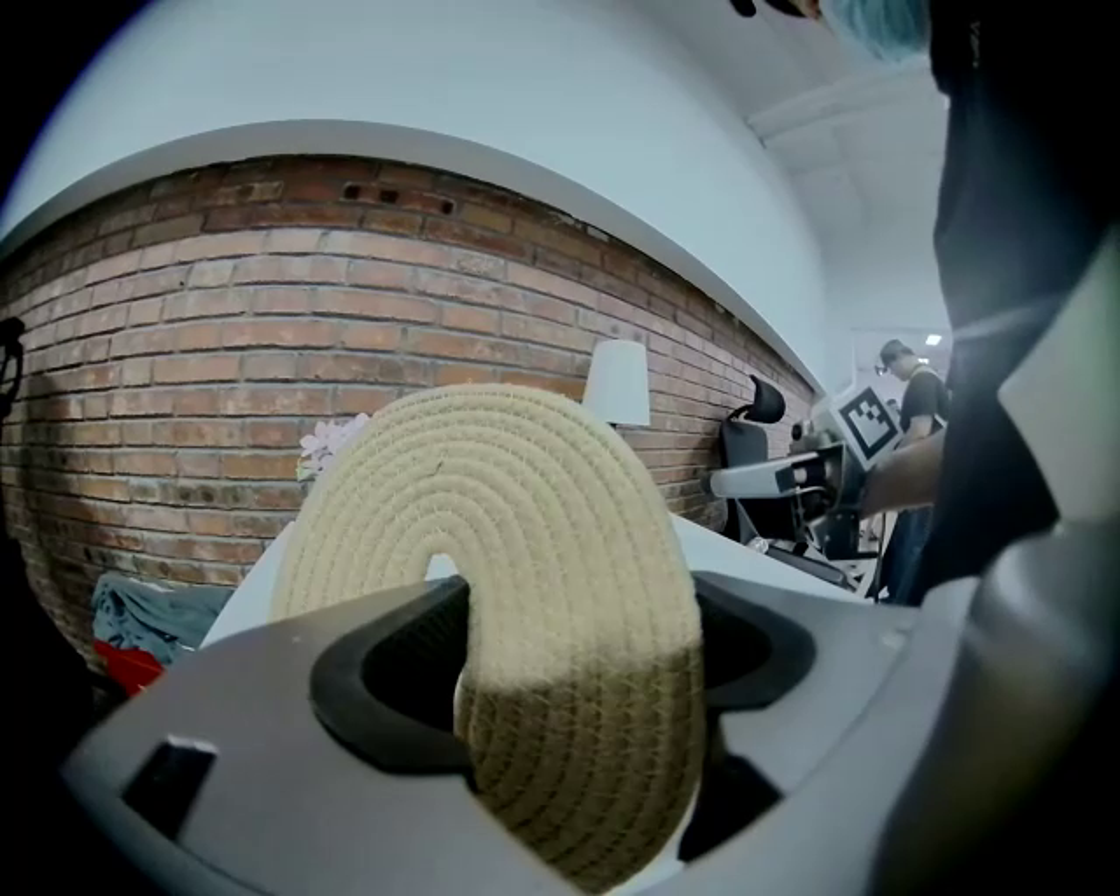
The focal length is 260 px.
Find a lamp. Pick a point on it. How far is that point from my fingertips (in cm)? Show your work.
Where the fingertips would meet: pixel (582, 570), depth ≈ 11.0 cm
Lamp: pixel (616, 392), depth ≈ 53.1 cm
Forward = object depth - fingertip depth = 53.1 - 11.0 = 42.1 cm
Right of the fingertips ≈ 10.1 cm
Down from the fingertips ≈ -16.8 cm
Straight-line distance = sqrt(forward^2 + right^2 + down^2) = sqrt(42.1^2 + 10.1^2 + (-16.8)^2) = 46.4 cm
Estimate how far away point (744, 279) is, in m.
0.730
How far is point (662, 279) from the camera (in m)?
0.719
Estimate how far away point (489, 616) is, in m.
0.082
